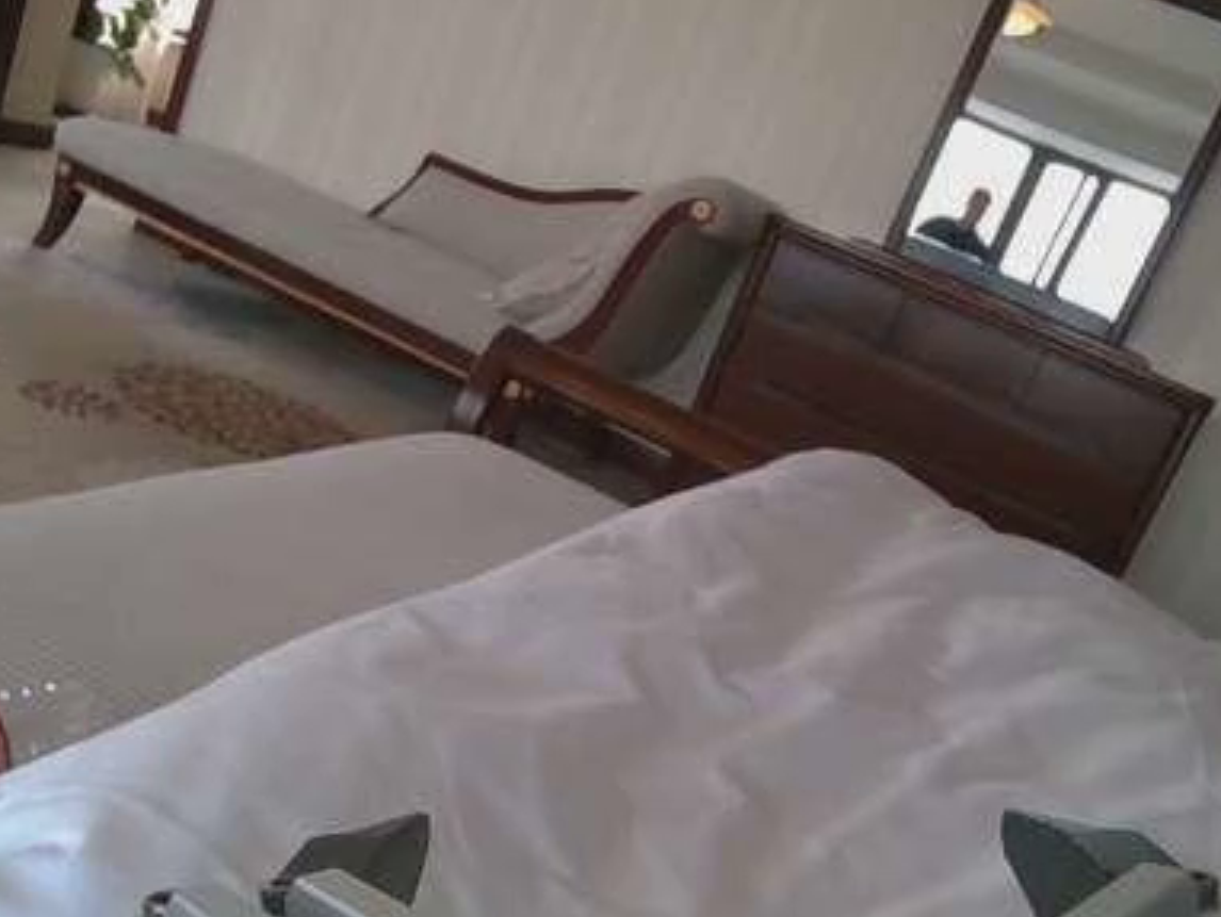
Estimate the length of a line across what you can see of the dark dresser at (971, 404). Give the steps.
Physical size ≈ 110.5 cm
Opposite edges: (734, 312), (1169, 481)
Size in the image = sqrt((1169 - 734)^2 + (481 - 312)^2) = 467 px
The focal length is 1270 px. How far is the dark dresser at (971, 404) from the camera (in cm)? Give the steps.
Depth = focal length * physical size / size in the image = 1270 * 110.5 / 467 = 300.5 cm
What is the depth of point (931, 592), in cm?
115.0
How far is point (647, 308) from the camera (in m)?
3.094
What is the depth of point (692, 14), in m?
3.503
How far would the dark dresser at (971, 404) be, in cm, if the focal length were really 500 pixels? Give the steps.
Depth = focal length * physical size / size in the image = 500 * 110.5 / 467 = 118.3 cm
